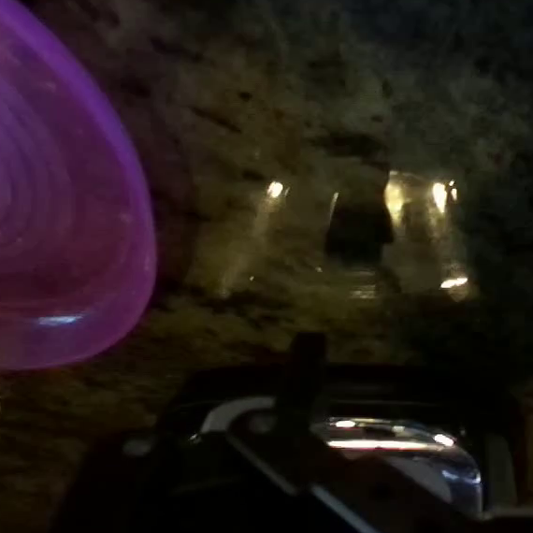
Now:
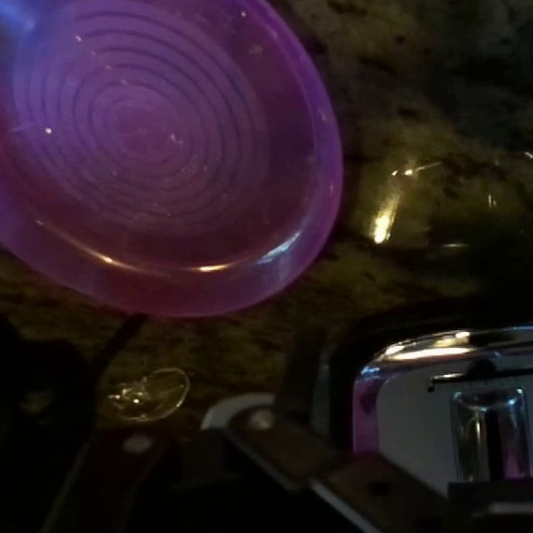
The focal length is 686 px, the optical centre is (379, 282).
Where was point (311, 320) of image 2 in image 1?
[143, 365]
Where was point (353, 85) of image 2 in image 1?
[186, 137]
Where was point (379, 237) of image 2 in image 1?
[221, 295]
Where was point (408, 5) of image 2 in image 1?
[255, 58]
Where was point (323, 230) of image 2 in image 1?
[134, 307]
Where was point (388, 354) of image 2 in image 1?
hidden
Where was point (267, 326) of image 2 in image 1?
[91, 365]
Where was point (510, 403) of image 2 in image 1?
hidden
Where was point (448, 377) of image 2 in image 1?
hidden
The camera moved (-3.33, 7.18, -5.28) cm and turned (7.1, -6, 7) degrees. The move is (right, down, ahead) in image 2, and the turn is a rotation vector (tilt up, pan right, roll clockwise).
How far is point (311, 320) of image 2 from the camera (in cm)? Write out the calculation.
In image 1: (143, 365)
Lens distortion: small
Without the rotation = (143, 365) rotated by (-7.1, 6, -7) degrees = (233, 473)
Disparity in y = 473 − 320 = 153 px
Pixels from centre = 473 − 282 = 191 px
Depth = (focal length × move down − pixels from centre × move ahead) ÷ disparity = (686 × 7.18 − 191 × (-5.28)) ÷ 153 = (4925.48 − (-1008.48)) ÷ 153 = 5933.96 ÷ 153 = 38.8 cm
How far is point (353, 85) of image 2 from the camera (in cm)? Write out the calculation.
In image 1: (186, 137)
Lens distortion: small
Without the rotation = (186, 137) rotated by (-7.1, 6, -7) degrees = (254, 245)
Disparity in y = 245 − 85 = 160 px
Pixels from centre = 245 − 282 = -37 px
Depth = (focal length × move down − pixels from centre × move ahead) ÷ disparity = (686 × 7.18 − (-37) × (-5.28)) ÷ 160 = (4925.48 − 195.36) ÷ 160 = 4730.12 ÷ 160 = 29.6 cm
